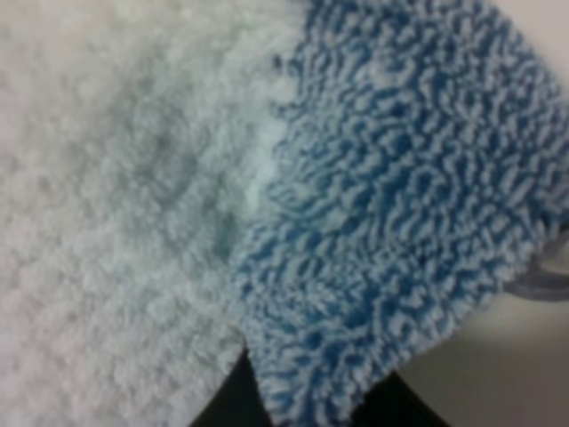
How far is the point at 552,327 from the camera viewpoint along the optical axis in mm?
121

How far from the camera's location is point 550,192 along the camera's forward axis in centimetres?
11.3

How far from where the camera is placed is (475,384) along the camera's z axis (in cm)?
11.3

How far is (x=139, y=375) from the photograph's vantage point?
0.375ft

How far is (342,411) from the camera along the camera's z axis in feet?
0.282

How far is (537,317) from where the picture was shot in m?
0.121

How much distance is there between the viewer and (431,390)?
0.128 m

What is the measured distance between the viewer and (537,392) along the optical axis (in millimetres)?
82

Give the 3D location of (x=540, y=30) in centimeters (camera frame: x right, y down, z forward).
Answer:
(5.0, -3.7, 10.9)

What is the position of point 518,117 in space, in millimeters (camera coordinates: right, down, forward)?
(48, -20, 112)

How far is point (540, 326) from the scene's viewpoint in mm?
121
